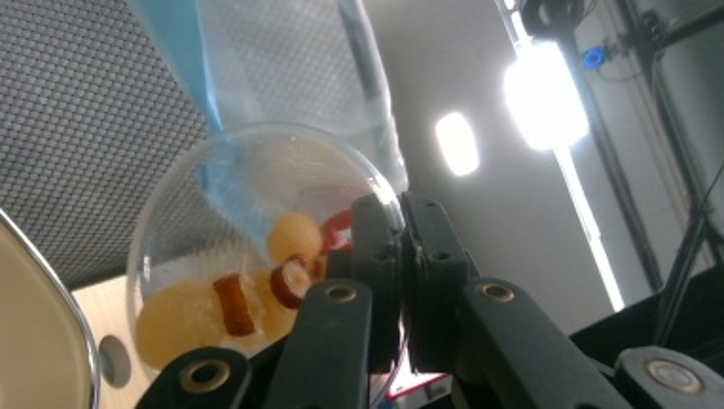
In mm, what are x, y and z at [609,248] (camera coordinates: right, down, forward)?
(1118, 201, 1878)

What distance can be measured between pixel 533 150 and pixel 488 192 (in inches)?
13.06

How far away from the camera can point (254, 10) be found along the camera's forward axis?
0.496ft

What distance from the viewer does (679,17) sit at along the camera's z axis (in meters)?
1.428

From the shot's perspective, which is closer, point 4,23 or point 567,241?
point 4,23

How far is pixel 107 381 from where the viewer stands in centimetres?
35.0

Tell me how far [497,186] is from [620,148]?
2.004 feet

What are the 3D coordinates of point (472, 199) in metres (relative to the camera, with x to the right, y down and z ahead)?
(0.607, -0.027, 2.272)

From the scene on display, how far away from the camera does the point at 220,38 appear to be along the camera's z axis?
0.151 metres

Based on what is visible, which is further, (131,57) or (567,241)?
(567,241)

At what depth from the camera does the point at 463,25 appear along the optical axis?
1.950m

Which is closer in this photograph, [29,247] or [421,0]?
[29,247]

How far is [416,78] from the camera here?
7.156ft

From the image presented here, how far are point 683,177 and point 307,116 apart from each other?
1639mm

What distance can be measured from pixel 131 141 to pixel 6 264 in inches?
2.68

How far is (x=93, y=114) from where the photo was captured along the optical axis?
0.563 ft

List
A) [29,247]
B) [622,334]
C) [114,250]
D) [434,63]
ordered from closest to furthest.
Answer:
[29,247]
[114,250]
[622,334]
[434,63]

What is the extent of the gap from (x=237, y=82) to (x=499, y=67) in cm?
199.9

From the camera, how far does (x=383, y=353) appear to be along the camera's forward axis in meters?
0.083

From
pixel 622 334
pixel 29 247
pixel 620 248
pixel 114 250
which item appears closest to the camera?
pixel 29 247

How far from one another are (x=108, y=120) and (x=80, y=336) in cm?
8.9

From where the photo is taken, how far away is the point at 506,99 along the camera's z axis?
196.4 cm

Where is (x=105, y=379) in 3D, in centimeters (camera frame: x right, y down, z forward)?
(-22.2, 15.1, 34.9)
